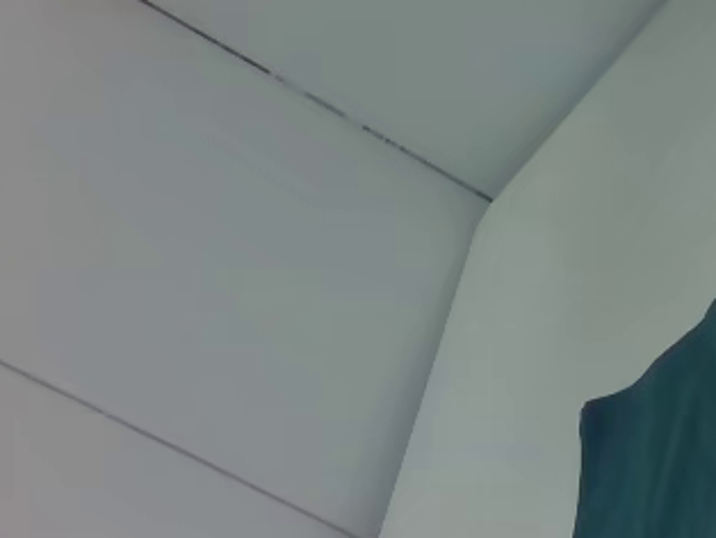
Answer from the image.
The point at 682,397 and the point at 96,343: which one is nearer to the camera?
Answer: point at 682,397
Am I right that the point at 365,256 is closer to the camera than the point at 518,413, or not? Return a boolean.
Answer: False
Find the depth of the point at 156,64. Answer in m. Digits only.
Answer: 1.24
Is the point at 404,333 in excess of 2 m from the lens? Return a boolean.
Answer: False
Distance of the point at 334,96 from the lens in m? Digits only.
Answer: 1.27
